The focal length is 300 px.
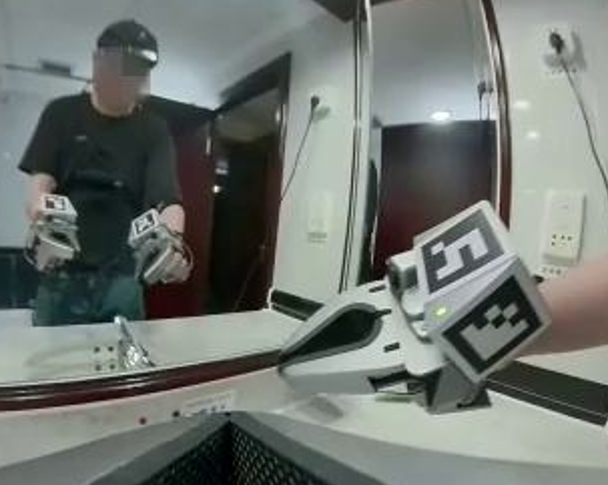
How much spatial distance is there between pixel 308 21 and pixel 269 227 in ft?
3.116

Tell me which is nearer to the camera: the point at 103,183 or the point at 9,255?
the point at 103,183

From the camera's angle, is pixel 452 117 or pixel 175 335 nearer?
pixel 175 335

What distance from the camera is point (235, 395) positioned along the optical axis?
0.451 meters

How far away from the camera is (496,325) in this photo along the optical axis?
0.166 metres

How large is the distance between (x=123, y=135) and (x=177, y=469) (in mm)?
1042

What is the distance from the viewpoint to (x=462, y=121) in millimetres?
1769

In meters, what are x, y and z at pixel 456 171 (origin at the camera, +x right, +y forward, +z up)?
(0.920, 1.792, 0.423)

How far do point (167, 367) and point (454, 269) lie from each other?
36.8 cm

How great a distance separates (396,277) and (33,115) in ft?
7.544

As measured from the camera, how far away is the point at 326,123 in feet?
3.720

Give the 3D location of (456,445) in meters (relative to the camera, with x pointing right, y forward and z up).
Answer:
(0.291, 0.474, -0.353)

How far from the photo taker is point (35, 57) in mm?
1163

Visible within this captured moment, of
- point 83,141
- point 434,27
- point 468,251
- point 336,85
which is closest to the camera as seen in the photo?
point 468,251

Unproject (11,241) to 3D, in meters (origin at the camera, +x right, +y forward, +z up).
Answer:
(-1.907, 1.410, 0.035)

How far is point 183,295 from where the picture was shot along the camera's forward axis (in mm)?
1777

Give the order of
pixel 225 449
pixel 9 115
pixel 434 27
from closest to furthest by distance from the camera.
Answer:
pixel 225 449
pixel 434 27
pixel 9 115

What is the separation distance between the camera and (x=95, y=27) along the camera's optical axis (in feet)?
3.655

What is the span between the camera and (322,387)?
22.5 centimetres

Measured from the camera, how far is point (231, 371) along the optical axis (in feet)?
1.444

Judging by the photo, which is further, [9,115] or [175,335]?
[9,115]

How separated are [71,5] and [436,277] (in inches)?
68.64

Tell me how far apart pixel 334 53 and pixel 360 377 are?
1.235m
